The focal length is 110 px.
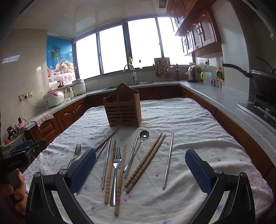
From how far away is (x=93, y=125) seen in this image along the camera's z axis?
52.0cm

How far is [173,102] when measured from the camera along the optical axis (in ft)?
2.210

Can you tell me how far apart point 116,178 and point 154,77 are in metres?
1.911

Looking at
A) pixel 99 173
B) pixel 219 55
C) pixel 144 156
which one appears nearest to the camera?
pixel 99 173

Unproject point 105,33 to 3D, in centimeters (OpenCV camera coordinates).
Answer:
(-77.3, -189.1, 170.0)

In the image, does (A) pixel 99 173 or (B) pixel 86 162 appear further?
(A) pixel 99 173

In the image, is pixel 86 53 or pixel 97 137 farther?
pixel 86 53

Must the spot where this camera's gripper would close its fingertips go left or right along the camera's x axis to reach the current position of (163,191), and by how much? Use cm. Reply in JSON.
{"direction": "right", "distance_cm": 4.8}

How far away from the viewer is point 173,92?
1389mm

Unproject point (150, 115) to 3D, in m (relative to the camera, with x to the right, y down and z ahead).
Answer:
(0.051, -0.013, 0.546)

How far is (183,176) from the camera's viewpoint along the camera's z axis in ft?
0.648

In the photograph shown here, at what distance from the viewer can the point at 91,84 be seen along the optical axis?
6.898 ft

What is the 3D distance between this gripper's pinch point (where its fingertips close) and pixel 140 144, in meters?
0.218

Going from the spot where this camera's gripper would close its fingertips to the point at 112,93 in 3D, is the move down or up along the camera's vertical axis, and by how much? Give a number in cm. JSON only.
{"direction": "up", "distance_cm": 15.4}

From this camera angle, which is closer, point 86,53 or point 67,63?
point 67,63

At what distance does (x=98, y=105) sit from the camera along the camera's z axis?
1585 millimetres

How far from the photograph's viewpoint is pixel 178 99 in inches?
27.53

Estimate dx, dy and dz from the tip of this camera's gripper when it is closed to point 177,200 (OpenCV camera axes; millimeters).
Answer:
(71, 122, 20)

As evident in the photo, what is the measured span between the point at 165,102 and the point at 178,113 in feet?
0.608

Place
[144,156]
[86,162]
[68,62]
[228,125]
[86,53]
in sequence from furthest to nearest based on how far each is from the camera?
[86,53], [68,62], [228,125], [144,156], [86,162]

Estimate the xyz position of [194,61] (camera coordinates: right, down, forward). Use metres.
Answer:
(1.110, -1.163, 1.750)

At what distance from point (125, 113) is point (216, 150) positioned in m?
0.368

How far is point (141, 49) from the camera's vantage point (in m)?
1.815

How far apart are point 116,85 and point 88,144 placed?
185.8 centimetres

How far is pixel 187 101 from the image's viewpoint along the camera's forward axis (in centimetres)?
65.0

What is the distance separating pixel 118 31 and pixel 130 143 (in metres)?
2.383

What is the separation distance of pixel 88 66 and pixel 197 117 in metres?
2.471
